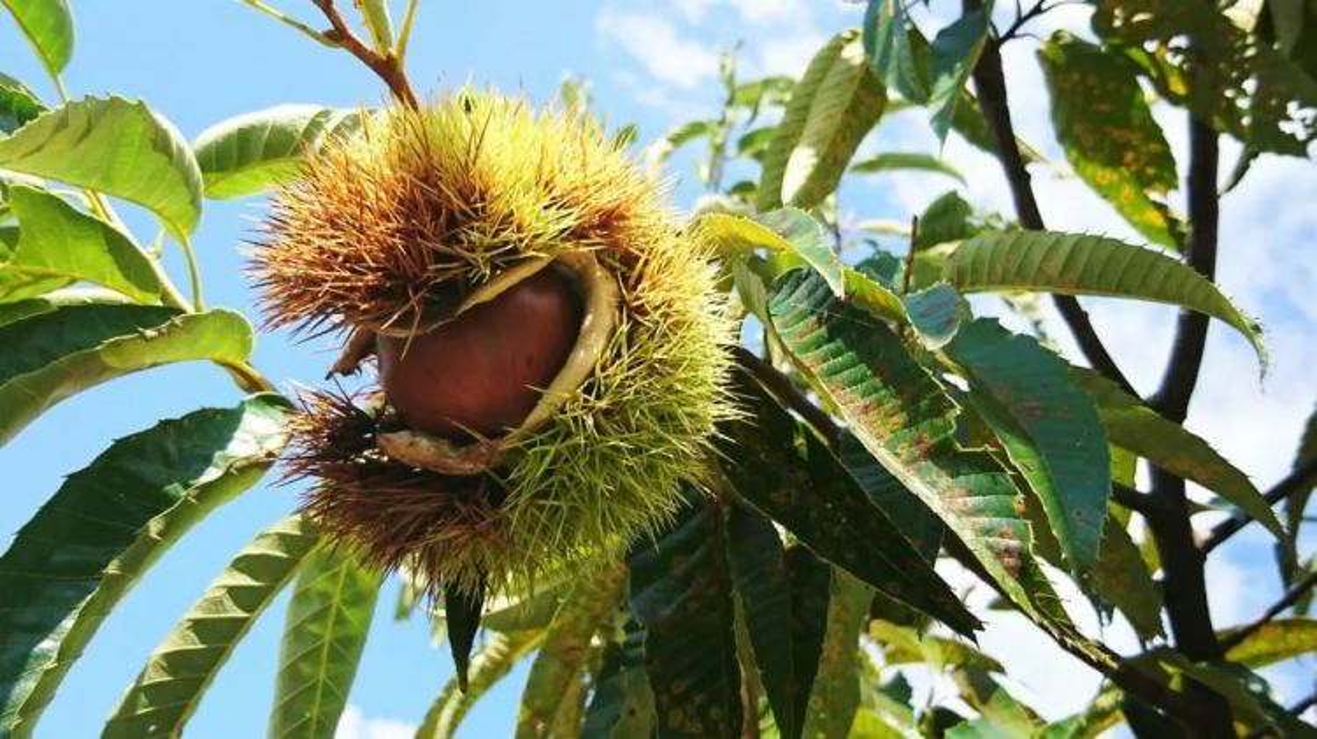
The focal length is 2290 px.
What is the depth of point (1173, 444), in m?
0.44
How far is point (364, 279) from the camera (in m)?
0.38
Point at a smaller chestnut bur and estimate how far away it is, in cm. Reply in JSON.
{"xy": [497, 343], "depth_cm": 37.7}
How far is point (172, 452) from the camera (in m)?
0.41
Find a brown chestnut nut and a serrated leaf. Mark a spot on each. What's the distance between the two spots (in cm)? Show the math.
Brown chestnut nut: at (483, 360), depth: about 37.6 cm
Serrated leaf: at (917, 437), depth: about 37.0 cm
Gap across the image: about 7.2 cm
Depth gap = 37.6 - 37.0 = 0.6 cm
Total distance = sqrt(gap across the image^2 + depth gap^2) = sqrt(7.2^2 + 0.6^2) = 7.2 cm
